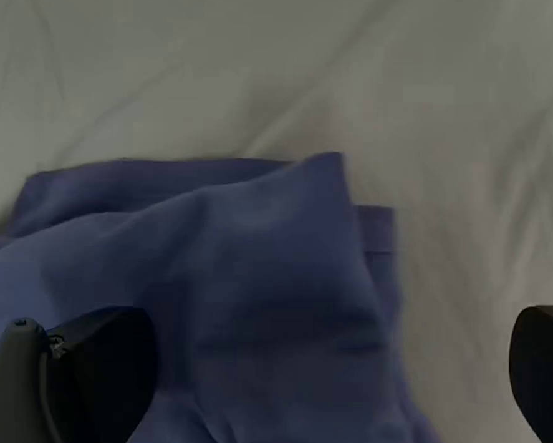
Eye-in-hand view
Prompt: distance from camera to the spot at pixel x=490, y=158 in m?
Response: The camera is 0.18 m from the spot at pixel x=490, y=158.

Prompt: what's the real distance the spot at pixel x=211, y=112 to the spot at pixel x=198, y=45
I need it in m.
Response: 0.05 m or so.

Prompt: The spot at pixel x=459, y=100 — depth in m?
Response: Its depth is about 0.18 m.

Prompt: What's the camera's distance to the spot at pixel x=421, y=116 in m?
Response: It's 0.18 m away.

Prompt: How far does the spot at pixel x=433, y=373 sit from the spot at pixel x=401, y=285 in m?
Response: Approximately 0.05 m.

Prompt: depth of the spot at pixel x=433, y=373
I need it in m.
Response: It's 0.17 m away.

